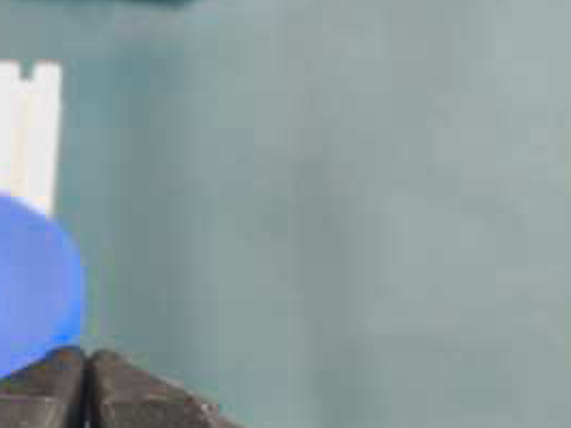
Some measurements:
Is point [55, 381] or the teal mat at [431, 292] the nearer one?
point [55, 381]
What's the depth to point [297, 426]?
455 mm
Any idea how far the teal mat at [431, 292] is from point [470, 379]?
46 mm
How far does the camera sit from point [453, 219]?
561 mm
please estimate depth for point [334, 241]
542 mm
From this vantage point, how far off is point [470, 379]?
487 mm
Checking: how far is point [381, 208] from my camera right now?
561 mm
